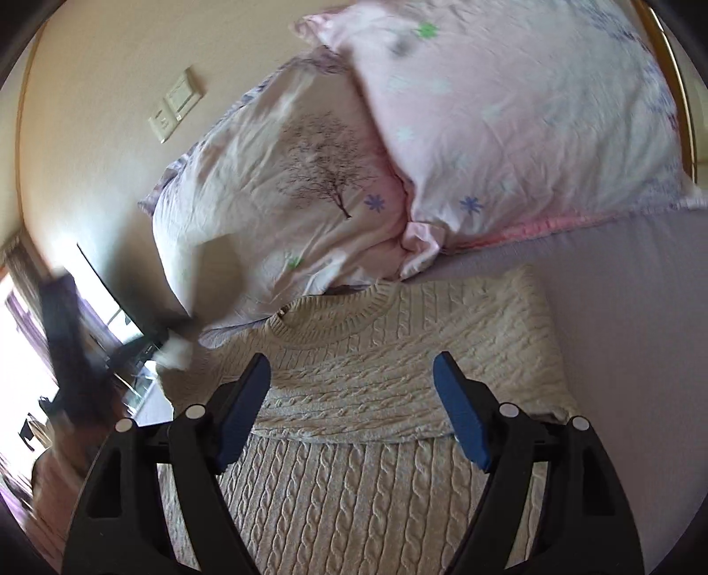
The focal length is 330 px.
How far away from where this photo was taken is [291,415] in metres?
0.317

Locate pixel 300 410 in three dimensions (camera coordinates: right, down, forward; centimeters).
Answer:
(-6.1, 9.8, 31.6)

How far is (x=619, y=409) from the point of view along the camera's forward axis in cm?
14.8

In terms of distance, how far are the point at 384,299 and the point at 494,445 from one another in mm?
315

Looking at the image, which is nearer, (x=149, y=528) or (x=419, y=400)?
(x=149, y=528)

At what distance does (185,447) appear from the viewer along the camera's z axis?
6.1 centimetres

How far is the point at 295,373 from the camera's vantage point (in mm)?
368

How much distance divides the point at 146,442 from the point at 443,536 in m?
0.173

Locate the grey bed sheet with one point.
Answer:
(628, 309)

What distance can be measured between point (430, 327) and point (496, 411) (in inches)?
9.45

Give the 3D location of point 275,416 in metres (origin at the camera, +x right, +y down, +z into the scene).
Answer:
(-0.092, 0.110, 0.329)

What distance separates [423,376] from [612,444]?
0.166 meters

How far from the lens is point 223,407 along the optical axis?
7.9 centimetres

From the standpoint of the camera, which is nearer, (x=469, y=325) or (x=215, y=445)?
(x=215, y=445)

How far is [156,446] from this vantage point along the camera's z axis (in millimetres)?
62

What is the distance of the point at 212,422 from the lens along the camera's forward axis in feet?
0.240

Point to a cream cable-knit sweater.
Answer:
(380, 389)

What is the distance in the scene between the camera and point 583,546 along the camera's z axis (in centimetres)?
3.6

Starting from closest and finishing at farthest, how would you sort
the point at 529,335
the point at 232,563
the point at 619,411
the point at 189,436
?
the point at 232,563 → the point at 189,436 → the point at 619,411 → the point at 529,335
